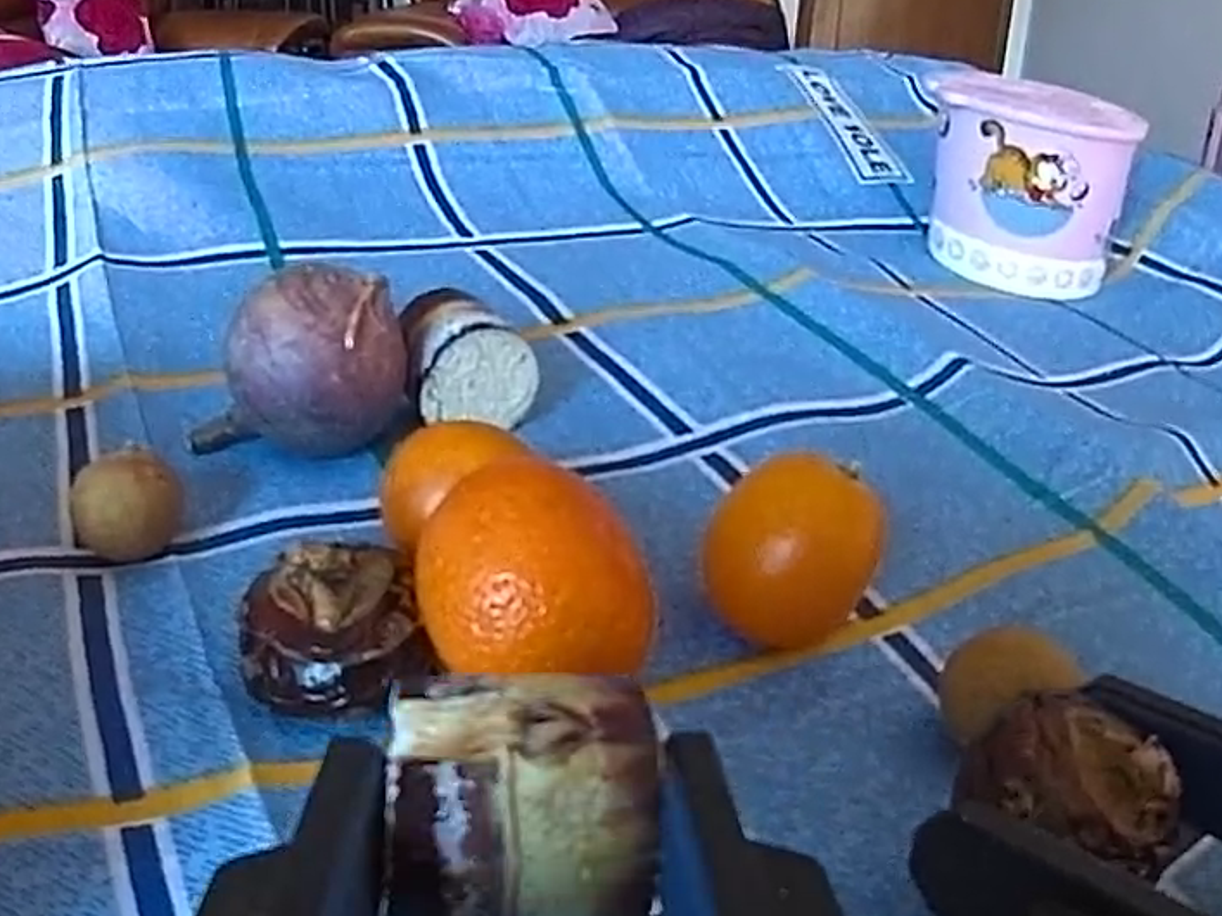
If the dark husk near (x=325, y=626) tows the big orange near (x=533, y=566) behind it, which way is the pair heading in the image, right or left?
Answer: left
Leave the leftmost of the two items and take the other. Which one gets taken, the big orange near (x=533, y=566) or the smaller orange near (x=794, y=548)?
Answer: the smaller orange
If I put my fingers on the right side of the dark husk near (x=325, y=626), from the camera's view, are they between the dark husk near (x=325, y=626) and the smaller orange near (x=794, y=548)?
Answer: yes
